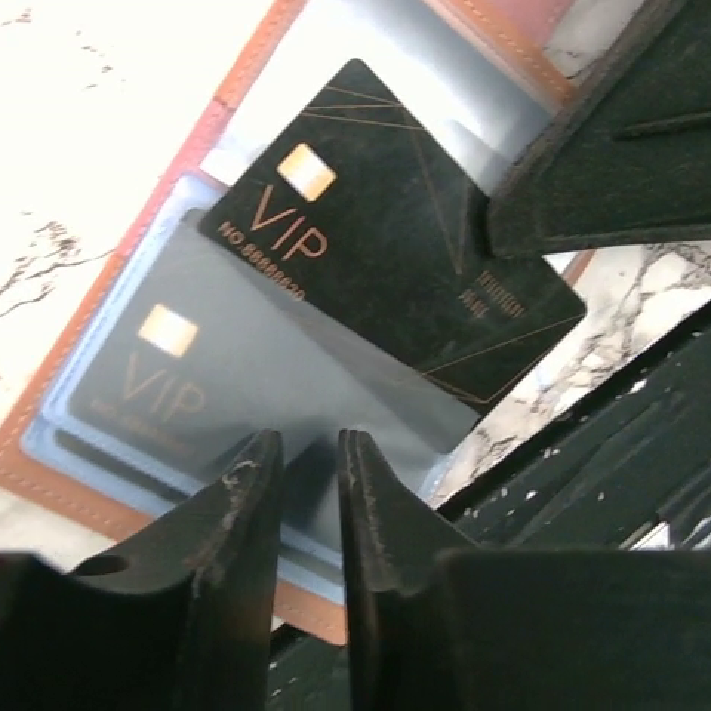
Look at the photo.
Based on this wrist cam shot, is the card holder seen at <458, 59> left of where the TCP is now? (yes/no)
no
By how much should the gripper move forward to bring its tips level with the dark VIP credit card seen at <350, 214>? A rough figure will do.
0.04 metres
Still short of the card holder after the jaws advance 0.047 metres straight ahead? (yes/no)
yes
